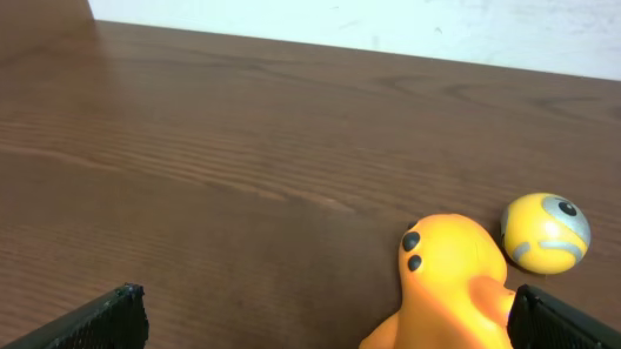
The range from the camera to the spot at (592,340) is 6.8 cm.
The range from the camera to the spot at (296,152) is 39.1 cm.
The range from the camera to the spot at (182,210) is 32.7 cm.
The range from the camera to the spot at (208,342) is 24.1 cm.
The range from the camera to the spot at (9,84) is 49.7 cm.
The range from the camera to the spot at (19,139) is 40.5 cm.
